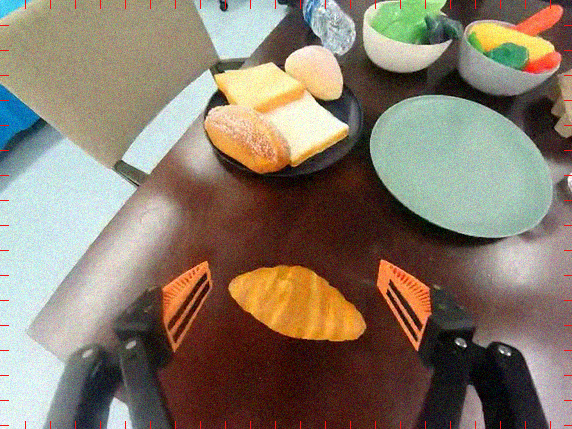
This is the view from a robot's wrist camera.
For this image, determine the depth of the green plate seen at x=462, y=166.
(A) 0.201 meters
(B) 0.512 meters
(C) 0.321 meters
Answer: (C) 0.321 meters
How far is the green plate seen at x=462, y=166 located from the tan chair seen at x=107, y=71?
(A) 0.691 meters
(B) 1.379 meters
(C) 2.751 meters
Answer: (A) 0.691 meters
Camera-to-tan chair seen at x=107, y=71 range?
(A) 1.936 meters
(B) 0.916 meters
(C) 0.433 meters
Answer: (C) 0.433 meters
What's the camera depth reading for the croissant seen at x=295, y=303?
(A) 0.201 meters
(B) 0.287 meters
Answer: (A) 0.201 meters
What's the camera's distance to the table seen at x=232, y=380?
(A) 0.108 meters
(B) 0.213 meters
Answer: (B) 0.213 meters
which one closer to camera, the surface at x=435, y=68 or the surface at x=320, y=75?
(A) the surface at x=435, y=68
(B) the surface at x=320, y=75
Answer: (B) the surface at x=320, y=75
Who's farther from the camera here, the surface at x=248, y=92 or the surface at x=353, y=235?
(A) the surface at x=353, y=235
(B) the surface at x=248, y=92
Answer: (B) the surface at x=248, y=92
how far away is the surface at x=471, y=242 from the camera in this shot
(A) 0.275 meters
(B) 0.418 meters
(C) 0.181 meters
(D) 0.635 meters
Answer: (A) 0.275 meters
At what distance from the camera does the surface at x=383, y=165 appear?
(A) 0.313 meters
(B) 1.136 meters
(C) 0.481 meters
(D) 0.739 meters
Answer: (A) 0.313 meters
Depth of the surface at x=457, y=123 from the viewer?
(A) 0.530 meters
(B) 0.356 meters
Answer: (B) 0.356 meters
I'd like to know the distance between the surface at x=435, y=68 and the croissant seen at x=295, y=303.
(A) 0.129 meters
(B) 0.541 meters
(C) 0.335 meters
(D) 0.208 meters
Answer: (B) 0.541 meters
